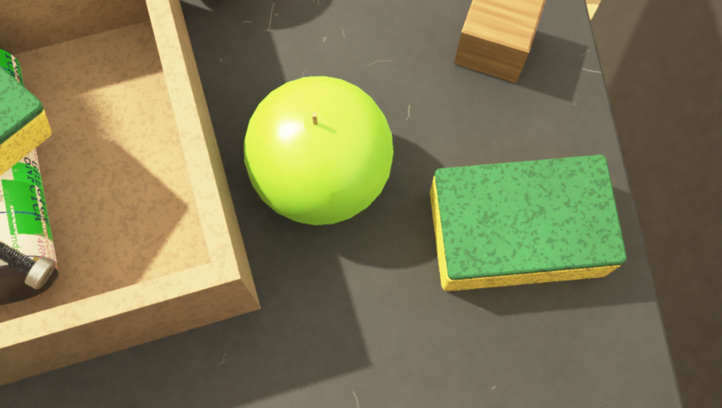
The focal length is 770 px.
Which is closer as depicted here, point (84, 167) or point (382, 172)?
point (382, 172)

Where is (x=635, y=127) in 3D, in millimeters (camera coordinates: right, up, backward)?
(390, 108, -1096)

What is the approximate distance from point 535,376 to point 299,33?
241 mm

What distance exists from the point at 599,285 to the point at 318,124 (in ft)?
0.59

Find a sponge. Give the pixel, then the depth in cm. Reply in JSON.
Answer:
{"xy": [525, 223], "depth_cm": 39.5}

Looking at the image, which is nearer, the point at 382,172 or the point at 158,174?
the point at 382,172

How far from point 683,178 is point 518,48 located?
63.3 cm

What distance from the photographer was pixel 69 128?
444 millimetres

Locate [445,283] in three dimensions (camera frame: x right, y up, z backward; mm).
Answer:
(44, -42, -403)

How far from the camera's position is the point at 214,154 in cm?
39.8

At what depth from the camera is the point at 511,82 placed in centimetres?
45.7

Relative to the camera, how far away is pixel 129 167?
437mm

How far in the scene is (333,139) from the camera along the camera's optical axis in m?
0.37

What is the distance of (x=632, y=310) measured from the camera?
41.5cm

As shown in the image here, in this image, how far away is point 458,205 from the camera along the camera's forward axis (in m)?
0.40

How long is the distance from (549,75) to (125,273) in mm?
269

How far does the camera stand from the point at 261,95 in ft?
1.49

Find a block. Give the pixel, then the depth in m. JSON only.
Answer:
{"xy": [499, 36], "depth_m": 0.423}

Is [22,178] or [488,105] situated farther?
[488,105]
